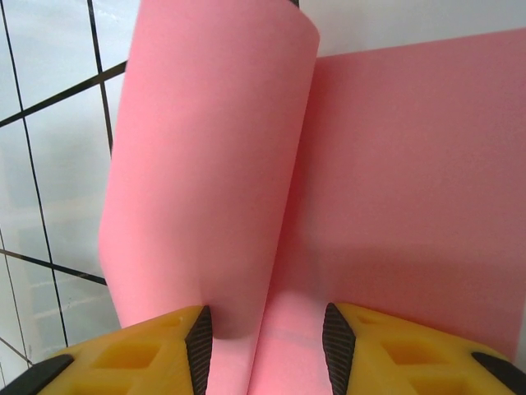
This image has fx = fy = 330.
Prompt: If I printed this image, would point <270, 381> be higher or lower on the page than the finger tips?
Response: Point <270, 381> is lower in the image.

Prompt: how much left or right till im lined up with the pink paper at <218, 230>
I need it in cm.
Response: Best guess: 1.5 cm to the left.

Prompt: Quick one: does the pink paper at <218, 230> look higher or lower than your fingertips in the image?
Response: The pink paper at <218, 230> is higher in the image.

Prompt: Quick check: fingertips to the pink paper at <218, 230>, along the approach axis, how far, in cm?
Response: 1.0 cm or so.

